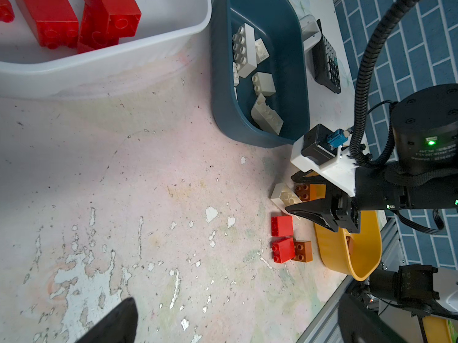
**In the end effector's frame, what displacement reaches the teal container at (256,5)? Answer in inches. Leave out the unit. Positive means right and down and forward.**
+1.5, -7.4, +15.3

**Along the approach axis, how far is the yellow tub at (339,260) ahead of the jaws? Answer in inches. Leave out the unit.**
9.0

**how far left-right is the yellow tub at (339,260) relative to the hand
Answer in inches. Leave out the unit. Positive means right.**
+7.8

